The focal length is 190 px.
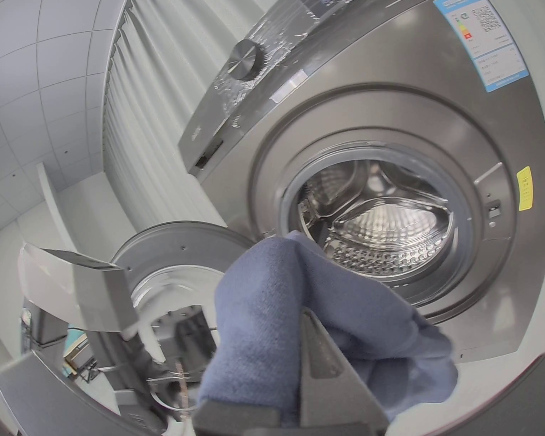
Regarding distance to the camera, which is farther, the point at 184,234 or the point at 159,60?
the point at 159,60

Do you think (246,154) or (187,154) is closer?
(246,154)

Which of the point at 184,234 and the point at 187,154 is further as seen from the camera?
the point at 187,154

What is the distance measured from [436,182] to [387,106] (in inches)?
4.18

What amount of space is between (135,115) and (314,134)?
2.002m

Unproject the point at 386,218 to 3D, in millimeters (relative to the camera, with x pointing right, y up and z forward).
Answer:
(347, -5, 510)

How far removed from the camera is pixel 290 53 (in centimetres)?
17.4

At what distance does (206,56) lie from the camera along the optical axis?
2.474 feet

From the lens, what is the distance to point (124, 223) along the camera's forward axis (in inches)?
122.56

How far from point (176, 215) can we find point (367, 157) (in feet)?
6.144

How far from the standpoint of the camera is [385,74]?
0.142 metres

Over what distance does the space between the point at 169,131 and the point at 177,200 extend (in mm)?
628

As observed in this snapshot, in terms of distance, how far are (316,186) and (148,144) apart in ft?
5.461

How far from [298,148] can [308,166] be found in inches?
1.20

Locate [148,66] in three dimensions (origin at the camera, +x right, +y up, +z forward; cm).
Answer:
(-97.6, 114.2, 100.6)

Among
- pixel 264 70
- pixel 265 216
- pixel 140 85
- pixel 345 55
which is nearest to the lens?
pixel 345 55

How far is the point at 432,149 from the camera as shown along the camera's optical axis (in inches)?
6.25

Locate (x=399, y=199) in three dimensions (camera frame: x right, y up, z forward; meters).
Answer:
(0.361, 0.050, 0.460)

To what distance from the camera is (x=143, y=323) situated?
320 millimetres

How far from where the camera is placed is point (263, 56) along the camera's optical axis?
0.193 m

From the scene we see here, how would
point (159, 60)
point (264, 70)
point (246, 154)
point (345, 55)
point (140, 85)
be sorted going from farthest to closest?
point (140, 85) → point (159, 60) → point (246, 154) → point (264, 70) → point (345, 55)

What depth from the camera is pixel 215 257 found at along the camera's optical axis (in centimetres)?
35.6

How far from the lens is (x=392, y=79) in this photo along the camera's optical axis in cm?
14.1
